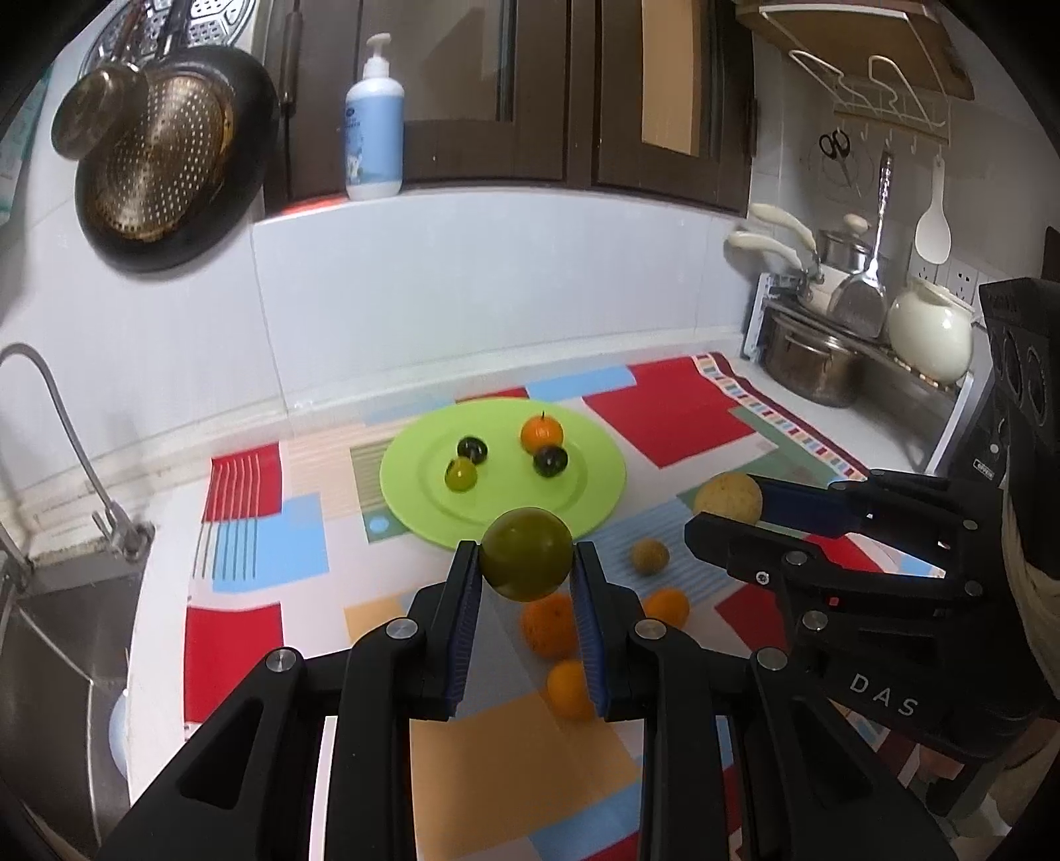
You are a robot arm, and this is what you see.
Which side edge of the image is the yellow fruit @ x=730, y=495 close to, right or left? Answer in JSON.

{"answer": "right"}

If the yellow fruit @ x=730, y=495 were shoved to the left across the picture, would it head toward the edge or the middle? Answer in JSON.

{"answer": "the middle"}

